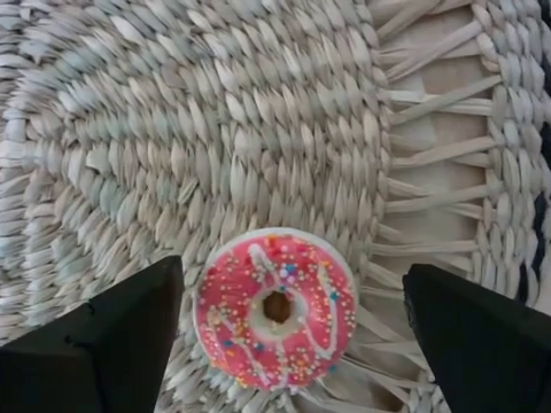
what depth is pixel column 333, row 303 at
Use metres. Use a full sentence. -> Pixel column 333, row 303 sits 0.104 m from the camera.
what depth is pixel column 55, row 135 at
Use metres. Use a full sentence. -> Pixel column 55, row 135 sits 0.116 m from the camera.
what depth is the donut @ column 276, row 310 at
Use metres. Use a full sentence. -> The donut @ column 276, row 310 sits 0.108 m from the camera.
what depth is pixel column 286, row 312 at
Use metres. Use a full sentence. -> Pixel column 286, row 312 sits 0.109 m from the camera.
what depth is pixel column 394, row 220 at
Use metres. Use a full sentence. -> Pixel column 394, row 220 sits 0.123 m from the camera.
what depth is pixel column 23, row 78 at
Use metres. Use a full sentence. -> Pixel column 23, row 78 sits 0.115 m from the camera.
